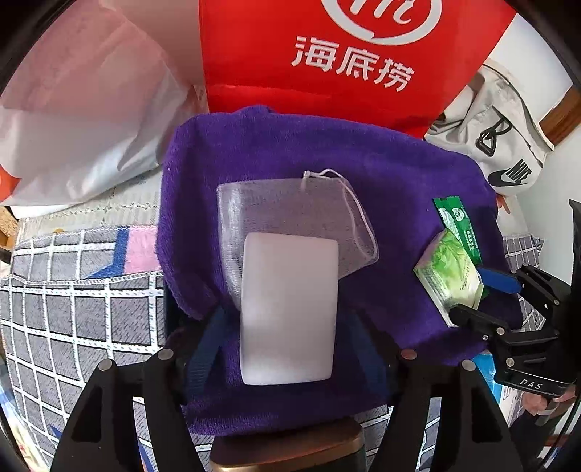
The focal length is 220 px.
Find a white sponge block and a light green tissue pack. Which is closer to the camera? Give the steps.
White sponge block: pixel (289, 274), depth ~ 10.9 cm
Light green tissue pack: pixel (446, 272), depth ~ 14.4 cm
Compare the depths: 10.9 < 14.4
Answer: white sponge block
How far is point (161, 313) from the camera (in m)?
0.13
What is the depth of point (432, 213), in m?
0.19
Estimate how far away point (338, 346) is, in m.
0.14
